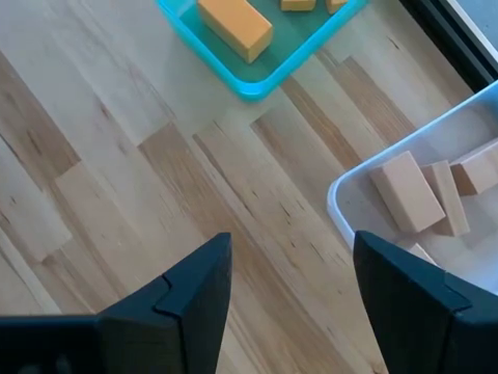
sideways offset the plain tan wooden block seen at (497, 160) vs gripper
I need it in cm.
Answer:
17.9 centimetres to the right, roughly.
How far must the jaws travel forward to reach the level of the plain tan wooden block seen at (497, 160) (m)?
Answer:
Estimated 0.168 metres.
